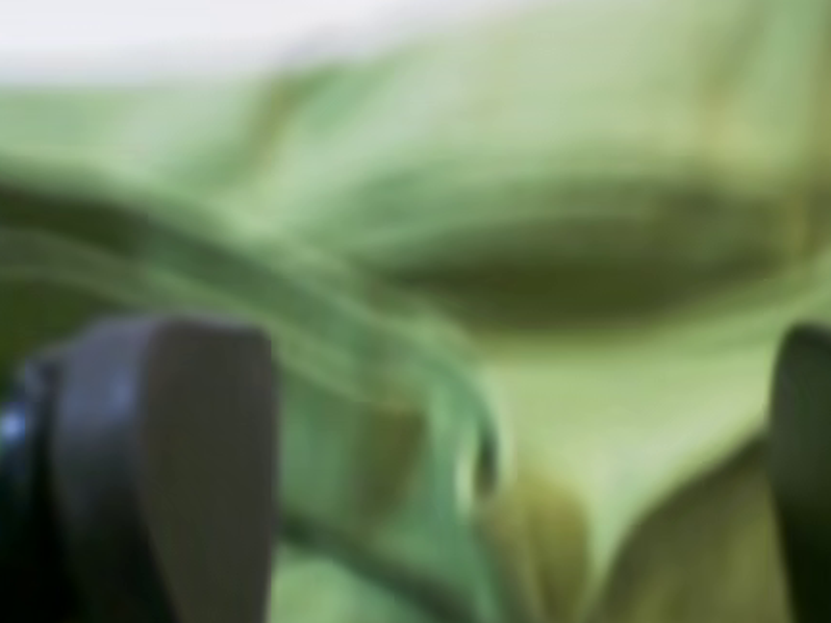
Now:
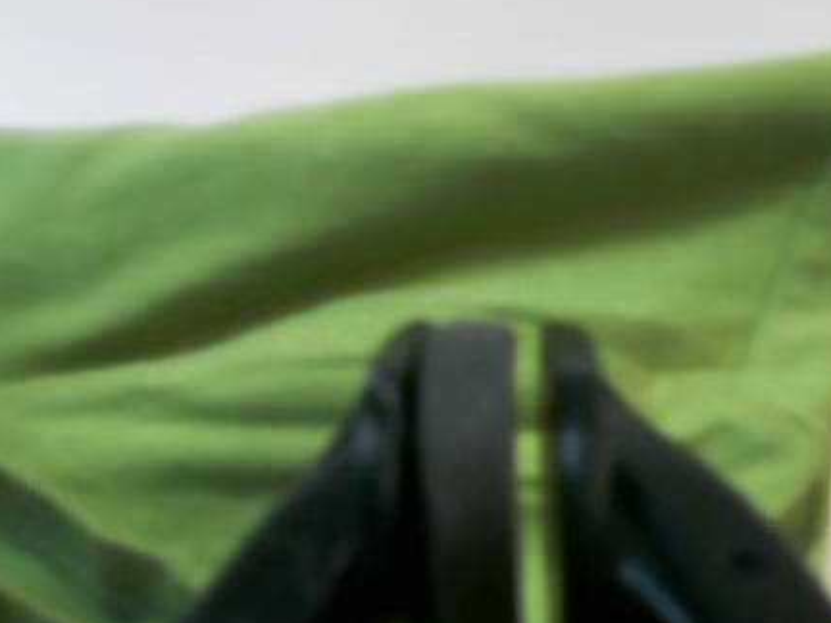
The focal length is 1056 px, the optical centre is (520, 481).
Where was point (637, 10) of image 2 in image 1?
out of view
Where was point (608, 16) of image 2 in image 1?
out of view
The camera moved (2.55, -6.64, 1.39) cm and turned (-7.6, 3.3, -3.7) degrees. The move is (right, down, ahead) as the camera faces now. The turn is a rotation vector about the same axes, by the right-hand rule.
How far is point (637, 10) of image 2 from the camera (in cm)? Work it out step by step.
Match in image 1: out of view, so can't triangulate
Depth by eye ≈ 20.3 cm
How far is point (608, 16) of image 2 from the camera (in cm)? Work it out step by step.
Match in image 1: out of view, so can't triangulate
Depth by eye ≈ 20.3 cm
